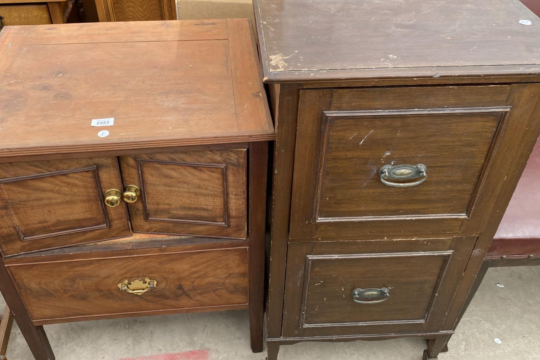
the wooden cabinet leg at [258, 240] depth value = 1.35 meters.
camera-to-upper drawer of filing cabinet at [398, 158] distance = 1.17 meters.
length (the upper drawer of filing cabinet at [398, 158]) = 0.43 meters.
